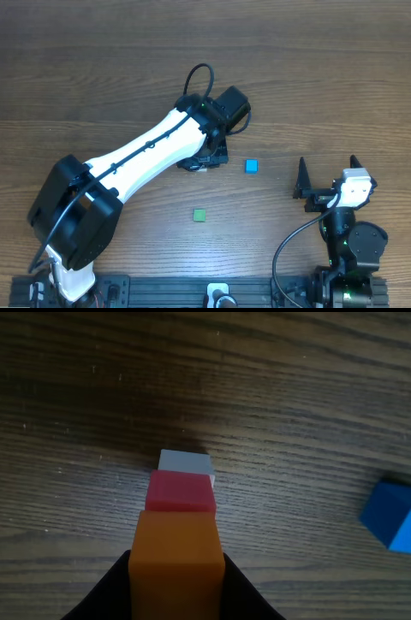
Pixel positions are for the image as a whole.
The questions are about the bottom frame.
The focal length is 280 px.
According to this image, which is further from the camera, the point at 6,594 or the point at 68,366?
the point at 6,594

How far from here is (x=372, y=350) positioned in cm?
13.7

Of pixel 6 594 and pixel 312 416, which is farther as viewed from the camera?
pixel 6 594

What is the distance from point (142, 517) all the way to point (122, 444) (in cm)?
6.2

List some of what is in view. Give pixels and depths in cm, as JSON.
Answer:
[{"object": "red cube", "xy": [181, 491], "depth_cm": 10.6}, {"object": "orange cube", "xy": [177, 551], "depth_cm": 7.9}, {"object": "worktop", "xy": [33, 440], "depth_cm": 13.6}, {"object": "white cube", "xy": [185, 462], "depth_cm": 13.5}]

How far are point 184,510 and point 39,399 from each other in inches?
3.71

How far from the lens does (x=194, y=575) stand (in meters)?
0.077

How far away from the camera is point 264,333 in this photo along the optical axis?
0.424 ft

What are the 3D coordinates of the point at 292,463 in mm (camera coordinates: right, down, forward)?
(46, -1, 155)

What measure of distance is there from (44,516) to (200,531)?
115mm

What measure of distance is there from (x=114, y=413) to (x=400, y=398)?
14.1 cm

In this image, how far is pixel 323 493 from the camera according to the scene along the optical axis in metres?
0.164

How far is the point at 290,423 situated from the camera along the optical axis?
0.146 meters

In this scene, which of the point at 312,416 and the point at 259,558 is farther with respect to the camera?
the point at 259,558

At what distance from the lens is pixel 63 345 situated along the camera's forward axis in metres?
0.121

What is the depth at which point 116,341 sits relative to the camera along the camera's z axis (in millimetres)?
123

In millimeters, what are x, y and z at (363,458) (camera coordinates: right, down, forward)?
(83, -4, 158)

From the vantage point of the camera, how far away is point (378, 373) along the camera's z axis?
14.1cm
